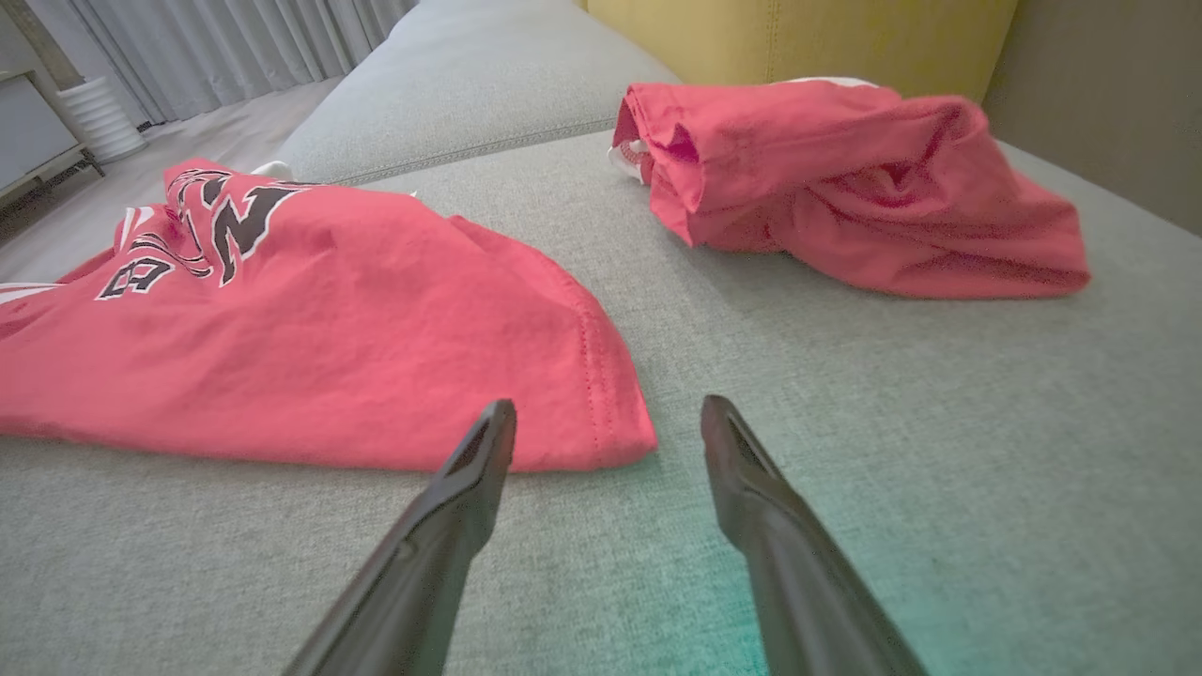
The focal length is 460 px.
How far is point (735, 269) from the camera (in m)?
0.191
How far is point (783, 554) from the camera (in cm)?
7.2
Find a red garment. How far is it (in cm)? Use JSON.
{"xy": [844, 177], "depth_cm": 15.0}
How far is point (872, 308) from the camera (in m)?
0.170
